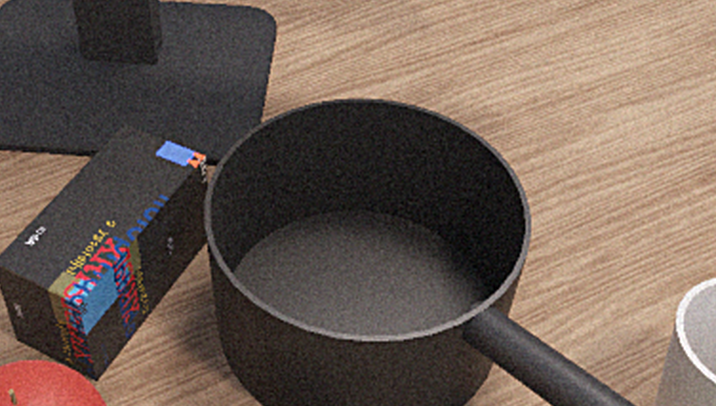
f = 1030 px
Could you work out the distance between the spot at pixel column 119, row 88 and the box at column 105, row 250 (cm)?
=> 21.3 cm
What depth would a depth sensor at the camera report for the spot at pixel column 303, row 260 (cm)?
=> 63.2 cm
What is the depth value of the box at column 105, row 250 (cm)?
=> 54.1 cm
The spot at pixel column 496, row 252 vs the spot at pixel column 119, row 88: is the first one farther from the camera? Yes or no?
=> No
how far away is the spot at pixel column 355, row 298 from the camera in this shot
Give it in cm.
=> 61.5 cm
please estimate depth for the spot at pixel column 244, row 44
Give it in cm.
=> 76.1 cm
Where along the depth axis is the spot at pixel column 172, row 223, counting from the camera (cm)?
=> 58.5 cm
